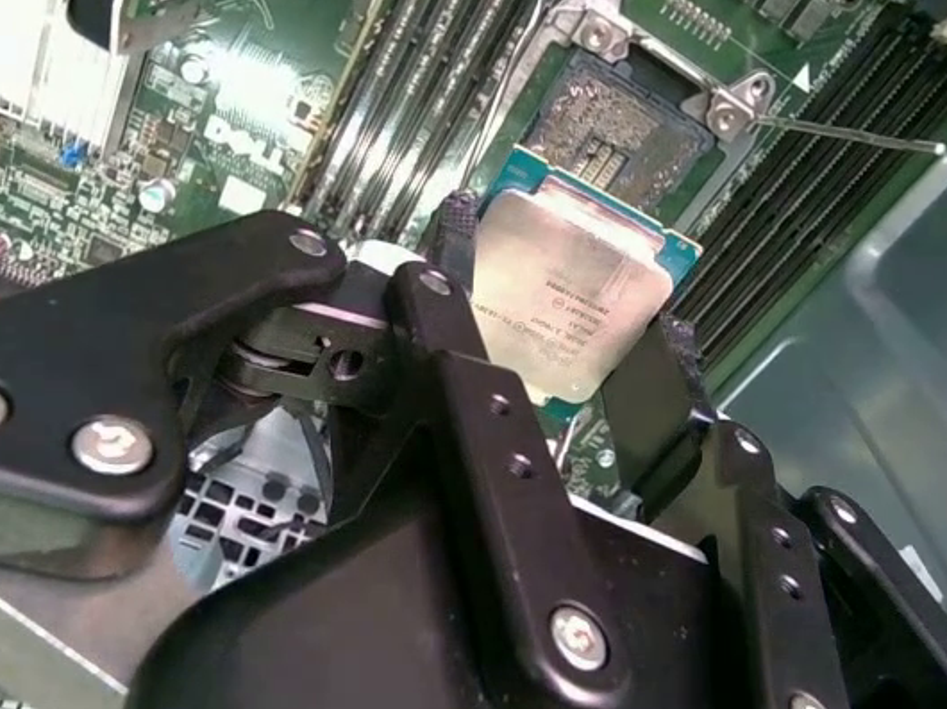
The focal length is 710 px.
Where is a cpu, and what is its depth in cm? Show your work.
Location: (576, 279)
Edge pixels: (476, 236), (643, 332)
Size in pixels = √((643 − 476)² + (332 − 236)²) = 193 px
Actual size ≈ 4.1 cm
Depth = focal length × actual size ÷ size in pixels = 710 × 4.1 ÷ 193 = 15.1 cm
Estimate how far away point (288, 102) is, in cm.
21.8
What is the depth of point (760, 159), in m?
0.22
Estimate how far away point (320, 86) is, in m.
0.21
